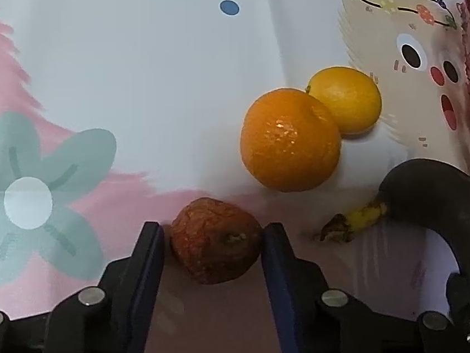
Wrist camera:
Along the camera's viewing axis, the small red fruit at 214,238 is 10.8 cm out.
To fit around the small red fruit at 214,238, the fingers should spread 3.0 cm.
